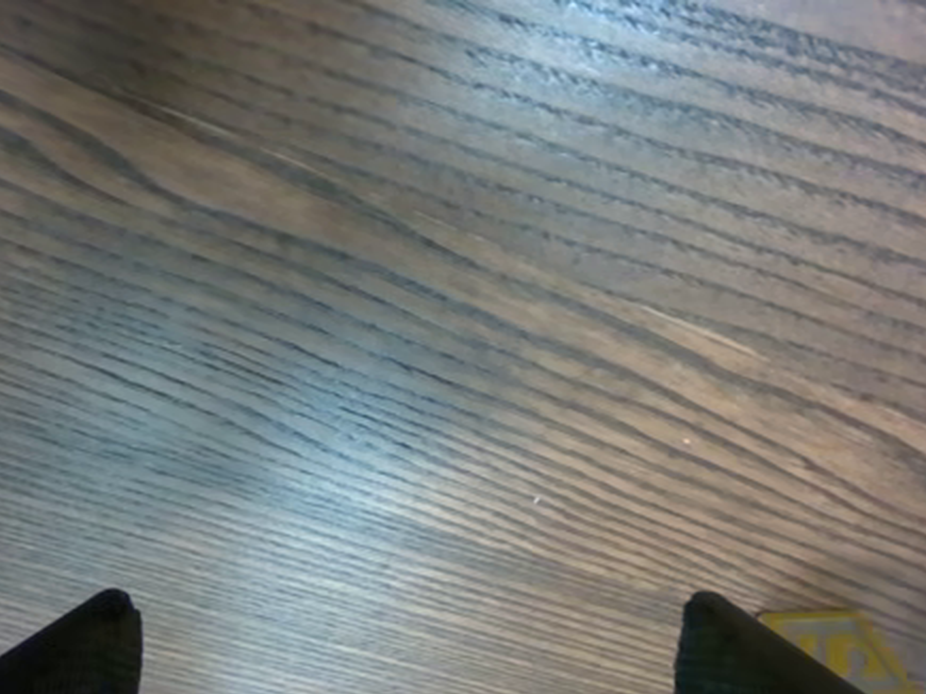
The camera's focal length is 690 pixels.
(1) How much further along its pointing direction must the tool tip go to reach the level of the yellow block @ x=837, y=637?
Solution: ~6.9 cm
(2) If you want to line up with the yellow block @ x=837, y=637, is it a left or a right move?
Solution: Right
